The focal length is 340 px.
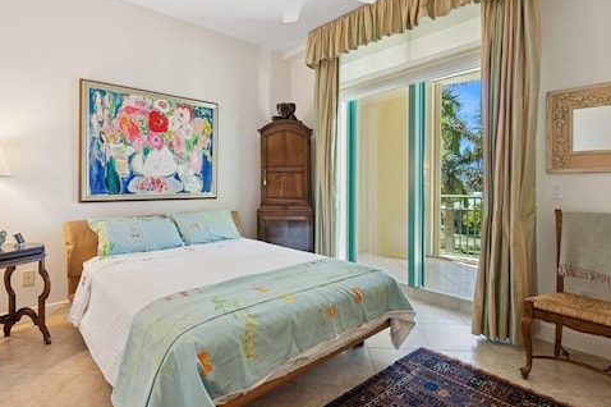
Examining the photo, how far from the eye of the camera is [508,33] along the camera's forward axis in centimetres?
241

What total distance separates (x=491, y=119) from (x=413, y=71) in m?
1.15

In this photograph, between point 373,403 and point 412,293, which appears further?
point 412,293

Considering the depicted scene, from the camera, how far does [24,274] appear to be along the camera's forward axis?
2843 millimetres

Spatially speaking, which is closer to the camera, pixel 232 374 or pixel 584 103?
pixel 232 374

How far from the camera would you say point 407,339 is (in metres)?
2.74

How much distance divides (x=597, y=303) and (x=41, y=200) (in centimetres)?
409

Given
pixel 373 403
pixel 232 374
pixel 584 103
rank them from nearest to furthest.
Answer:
pixel 232 374
pixel 373 403
pixel 584 103

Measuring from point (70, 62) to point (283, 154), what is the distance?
7.44 ft

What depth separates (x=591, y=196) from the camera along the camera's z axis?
7.94ft

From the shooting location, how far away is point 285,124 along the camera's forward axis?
4.06m

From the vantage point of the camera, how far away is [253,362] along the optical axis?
1.65 meters

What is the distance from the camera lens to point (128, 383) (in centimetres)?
159

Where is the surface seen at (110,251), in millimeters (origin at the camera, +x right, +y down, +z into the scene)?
(-1588, 379, 2783)

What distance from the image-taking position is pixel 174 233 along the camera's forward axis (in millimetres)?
3176

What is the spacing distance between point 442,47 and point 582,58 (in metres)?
1.08

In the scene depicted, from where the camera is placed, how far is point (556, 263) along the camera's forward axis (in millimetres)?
2546

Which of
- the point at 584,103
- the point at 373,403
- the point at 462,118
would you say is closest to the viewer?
the point at 373,403

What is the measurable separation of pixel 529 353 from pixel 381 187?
239 centimetres

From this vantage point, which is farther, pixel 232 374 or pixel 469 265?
pixel 469 265

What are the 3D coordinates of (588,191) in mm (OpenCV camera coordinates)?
(1954, -95, 2426)

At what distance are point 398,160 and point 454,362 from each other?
222 centimetres

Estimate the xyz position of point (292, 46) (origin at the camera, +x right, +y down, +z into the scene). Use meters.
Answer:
(-0.18, -2.07, 4.34)
